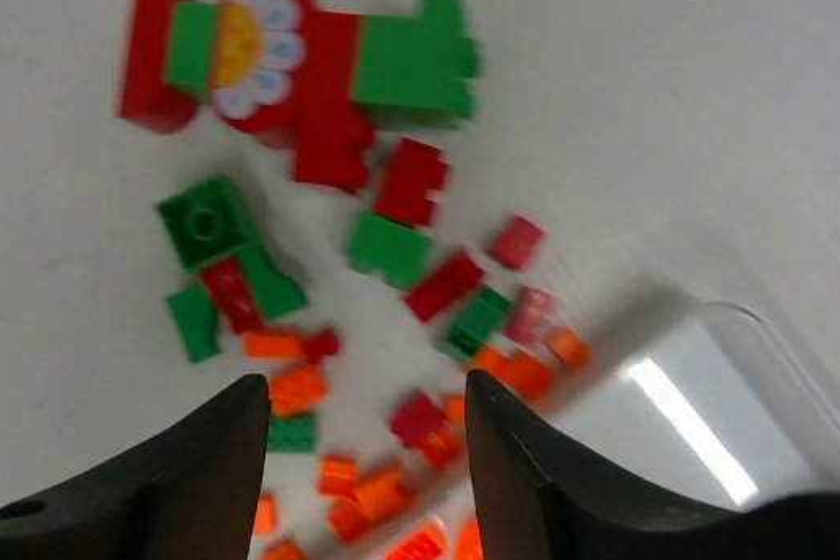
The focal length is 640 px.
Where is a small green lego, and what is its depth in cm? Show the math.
Position in the image: (193, 25)
Opposite edges: (185, 92), (195, 2)
Span in the image = sqrt((195 - 185)^2 + (92 - 2)^2) = 91 px
Physical span ≈ 3.4 cm
Distance = focal length * physical span / span in the image = 640 * 3.4 / 91 = 23.9 cm
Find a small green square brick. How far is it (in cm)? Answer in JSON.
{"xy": [293, 436], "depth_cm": 28.0}
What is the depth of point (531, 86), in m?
0.274
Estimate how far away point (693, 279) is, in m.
0.274
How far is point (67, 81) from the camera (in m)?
0.285
